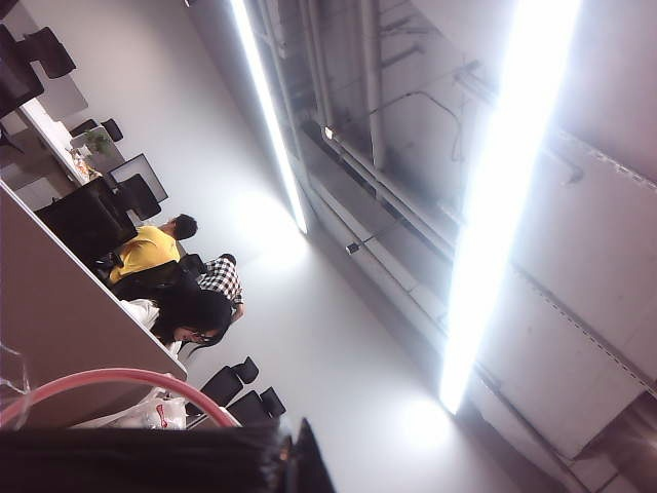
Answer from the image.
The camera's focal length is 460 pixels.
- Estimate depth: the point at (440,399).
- About 498.7 centimeters.
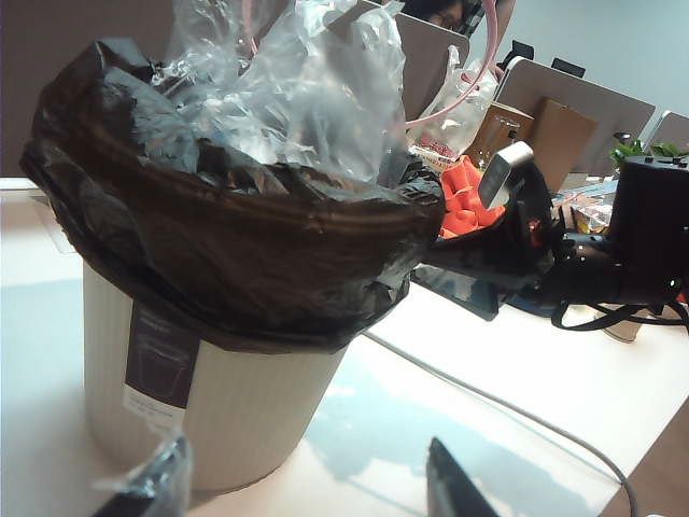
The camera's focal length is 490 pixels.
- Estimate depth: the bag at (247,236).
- About 22.7 centimeters.
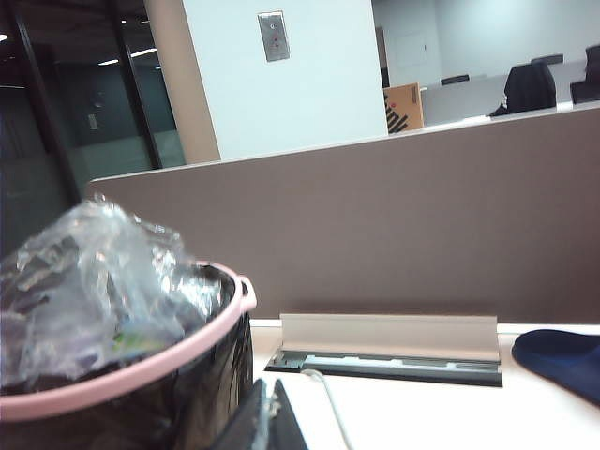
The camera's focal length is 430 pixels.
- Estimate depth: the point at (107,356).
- About 31.8 centimeters.
